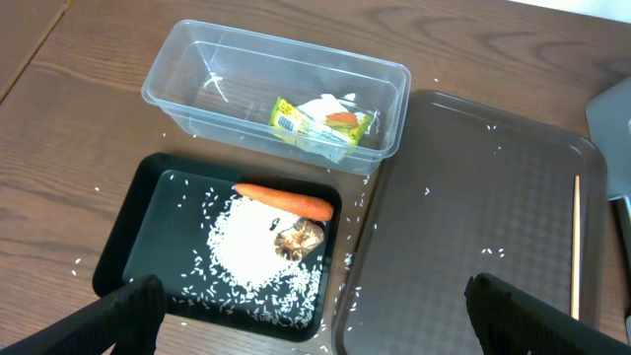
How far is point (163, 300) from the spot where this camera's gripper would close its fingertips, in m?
0.046

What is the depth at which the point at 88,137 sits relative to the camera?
18.58 inches

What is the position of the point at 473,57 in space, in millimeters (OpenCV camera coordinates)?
(259, -200, 530)

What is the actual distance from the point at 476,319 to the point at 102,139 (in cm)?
53.6

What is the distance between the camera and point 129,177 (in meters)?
0.451

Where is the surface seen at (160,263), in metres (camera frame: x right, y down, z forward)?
(-0.203, 0.111, 0.409)

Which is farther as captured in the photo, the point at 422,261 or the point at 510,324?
the point at 422,261

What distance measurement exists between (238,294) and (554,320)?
382mm

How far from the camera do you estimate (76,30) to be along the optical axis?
0.539 meters

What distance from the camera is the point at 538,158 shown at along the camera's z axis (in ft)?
1.524

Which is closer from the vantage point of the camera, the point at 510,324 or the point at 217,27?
the point at 510,324

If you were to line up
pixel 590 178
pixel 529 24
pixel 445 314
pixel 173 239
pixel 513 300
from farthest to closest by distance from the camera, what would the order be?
pixel 529 24 → pixel 590 178 → pixel 173 239 → pixel 445 314 → pixel 513 300

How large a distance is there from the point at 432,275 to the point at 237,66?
0.407 meters

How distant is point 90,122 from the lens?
0.480 meters

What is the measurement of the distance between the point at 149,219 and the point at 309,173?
0.225 m

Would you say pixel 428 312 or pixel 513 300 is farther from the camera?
pixel 428 312

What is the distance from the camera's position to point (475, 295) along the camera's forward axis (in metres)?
0.093

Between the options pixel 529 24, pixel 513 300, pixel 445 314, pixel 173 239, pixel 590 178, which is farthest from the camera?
pixel 529 24

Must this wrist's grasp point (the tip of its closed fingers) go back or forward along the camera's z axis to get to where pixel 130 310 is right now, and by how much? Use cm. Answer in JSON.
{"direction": "back", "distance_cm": 1.7}

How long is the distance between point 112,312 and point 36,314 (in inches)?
18.04

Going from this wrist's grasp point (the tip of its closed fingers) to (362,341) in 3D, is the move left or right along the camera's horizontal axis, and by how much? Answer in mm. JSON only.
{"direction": "right", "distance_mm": 54}

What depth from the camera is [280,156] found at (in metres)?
0.463

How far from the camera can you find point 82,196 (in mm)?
442

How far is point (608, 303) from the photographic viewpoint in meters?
0.403

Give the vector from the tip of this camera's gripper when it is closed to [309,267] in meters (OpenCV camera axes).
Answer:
(-0.010, 0.081, 0.313)

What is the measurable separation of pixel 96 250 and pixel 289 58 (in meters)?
0.362

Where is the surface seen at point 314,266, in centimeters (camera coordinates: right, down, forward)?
(-0.5, 11.3, 40.8)
